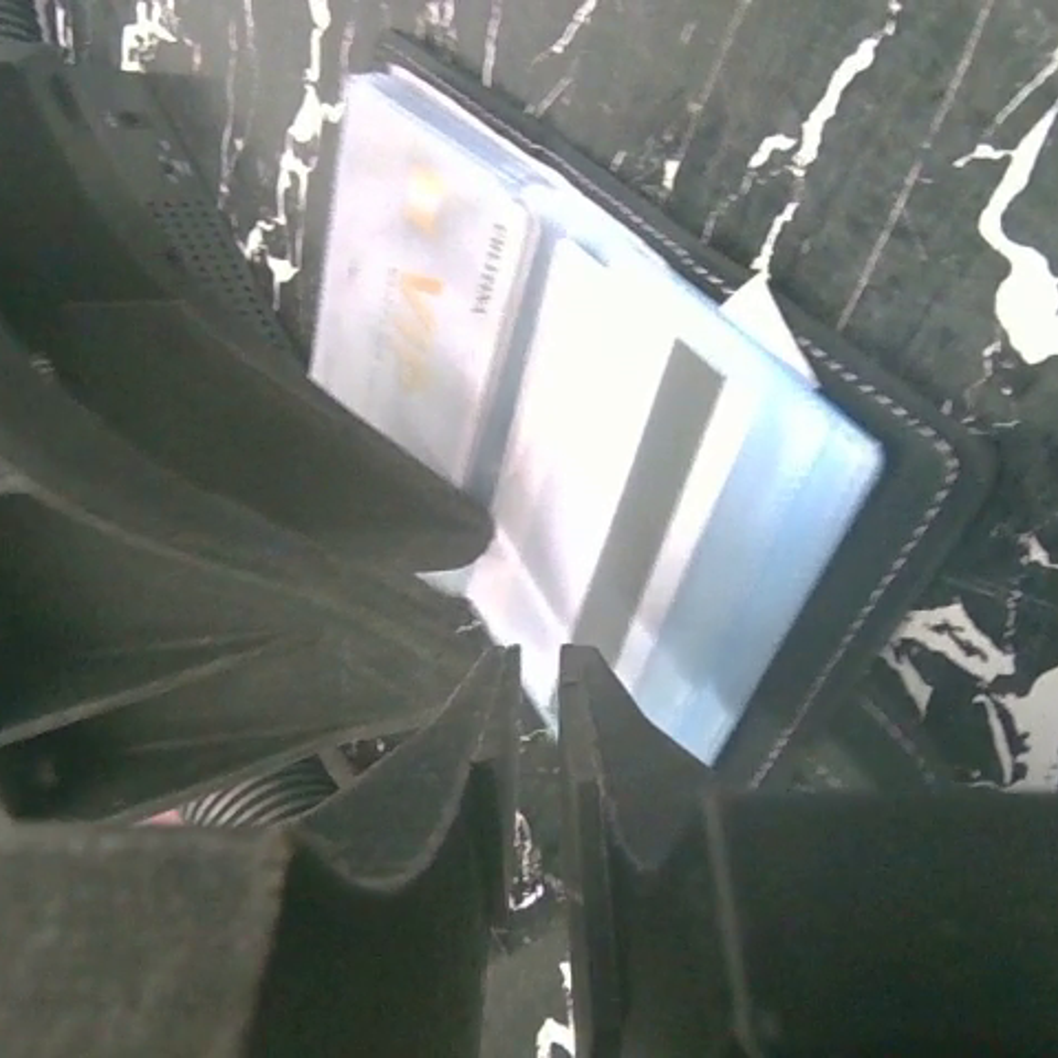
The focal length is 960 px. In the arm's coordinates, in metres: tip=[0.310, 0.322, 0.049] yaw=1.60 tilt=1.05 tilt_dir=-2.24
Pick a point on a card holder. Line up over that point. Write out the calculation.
Card holder: at (812, 699)
Spot straight below the gripper: (651, 626)
Offset right in the image ~ 0.029 m
Offset up in the image ~ -0.004 m
Image right, in the arm's axes = (cos(yaw), sin(yaw)) = (cos(1.60), sin(1.60)) = (-0.029, 1.000)
Image up, in the arm's axes = (-sin(yaw), cos(yaw)) = (-1.000, -0.029)
Move = offset right * image right + offset up * image up = 0.029 * (-0.029, 1.000) + (-0.004) * (-1.000, -0.029) = (0.003, 0.029) m
New position = tip + move = (0.310, 0.322) + (0.003, 0.029) = (0.313, 0.351) m
Distance to move = sqrt(0.003**2 + 0.029**2) = 0.029 m
Lined up already (within 0.02 m)? 0.029 >= 0.02, so no
